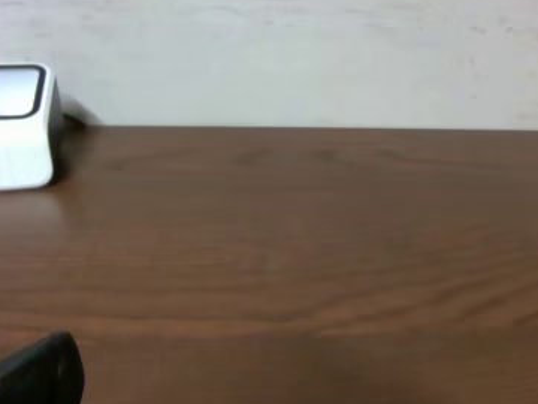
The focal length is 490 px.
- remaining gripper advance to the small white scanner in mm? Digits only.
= 338
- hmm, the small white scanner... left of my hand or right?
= left
